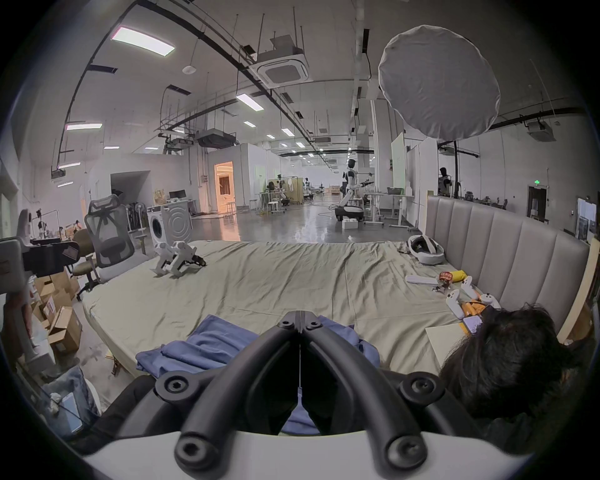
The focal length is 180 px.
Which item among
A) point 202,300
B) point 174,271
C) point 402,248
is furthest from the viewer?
point 402,248

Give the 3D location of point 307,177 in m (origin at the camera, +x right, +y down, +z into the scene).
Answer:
(0.327, -2.721, 7.389)

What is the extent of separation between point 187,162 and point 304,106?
18.870 feet

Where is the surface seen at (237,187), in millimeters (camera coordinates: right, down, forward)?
(-2733, -2306, 7191)

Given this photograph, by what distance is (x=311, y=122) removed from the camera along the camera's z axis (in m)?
7.026

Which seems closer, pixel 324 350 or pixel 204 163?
pixel 324 350

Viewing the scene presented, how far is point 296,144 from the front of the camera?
23.776 ft

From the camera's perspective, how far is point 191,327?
0.457 m

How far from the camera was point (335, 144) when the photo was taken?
698.1 centimetres

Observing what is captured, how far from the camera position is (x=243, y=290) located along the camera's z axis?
688mm

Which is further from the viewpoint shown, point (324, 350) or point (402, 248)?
point (402, 248)

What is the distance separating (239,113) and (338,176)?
503.6cm

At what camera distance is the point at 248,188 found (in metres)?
7.084

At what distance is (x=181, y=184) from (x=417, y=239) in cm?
857.0

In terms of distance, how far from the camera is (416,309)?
0.494 meters

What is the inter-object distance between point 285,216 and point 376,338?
5.355 meters

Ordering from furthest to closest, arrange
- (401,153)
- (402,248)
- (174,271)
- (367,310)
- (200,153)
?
(200,153), (401,153), (402,248), (174,271), (367,310)

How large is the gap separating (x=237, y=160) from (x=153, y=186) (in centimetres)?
371.0

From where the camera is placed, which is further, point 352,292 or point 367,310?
point 352,292

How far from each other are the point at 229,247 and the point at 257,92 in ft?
15.793

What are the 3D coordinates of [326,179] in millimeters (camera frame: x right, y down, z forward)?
(1112, -2568, 7198)

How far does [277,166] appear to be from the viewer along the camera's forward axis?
24.689 ft

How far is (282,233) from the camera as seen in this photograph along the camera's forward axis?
3.697 m
